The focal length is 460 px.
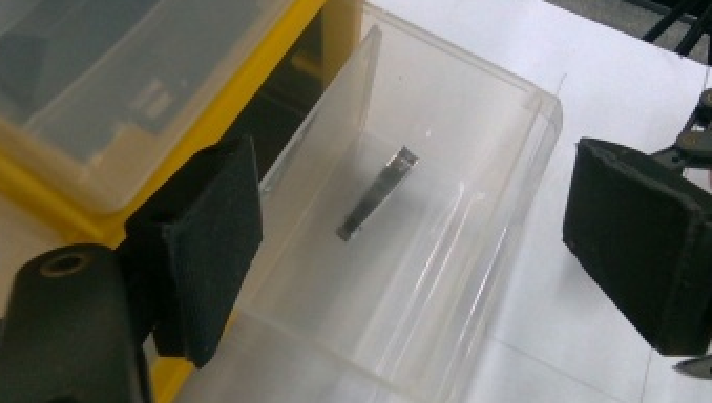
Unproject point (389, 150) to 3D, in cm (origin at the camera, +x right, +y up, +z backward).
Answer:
(2.0, 3.1, -27.2)

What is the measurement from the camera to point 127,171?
12.1cm

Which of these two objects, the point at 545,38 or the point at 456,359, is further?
the point at 545,38

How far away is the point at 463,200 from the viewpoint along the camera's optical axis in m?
0.260

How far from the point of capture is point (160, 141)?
12.7 centimetres

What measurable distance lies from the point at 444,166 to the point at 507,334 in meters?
0.101

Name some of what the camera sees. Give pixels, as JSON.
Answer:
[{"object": "clear plastic drawer", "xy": [486, 166]}]

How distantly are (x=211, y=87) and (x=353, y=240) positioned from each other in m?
0.129

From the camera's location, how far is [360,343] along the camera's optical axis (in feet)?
0.734

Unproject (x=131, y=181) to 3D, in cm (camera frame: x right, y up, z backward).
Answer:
(-5.7, 0.5, -12.0)

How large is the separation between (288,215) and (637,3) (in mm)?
1210

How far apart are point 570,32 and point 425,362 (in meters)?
0.256

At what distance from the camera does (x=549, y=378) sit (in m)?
0.221

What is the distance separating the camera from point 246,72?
0.144m

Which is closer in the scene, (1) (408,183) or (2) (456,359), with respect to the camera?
(2) (456,359)

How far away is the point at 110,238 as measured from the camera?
0.385 feet

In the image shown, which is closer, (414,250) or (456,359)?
(456,359)

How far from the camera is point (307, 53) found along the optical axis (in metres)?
0.217
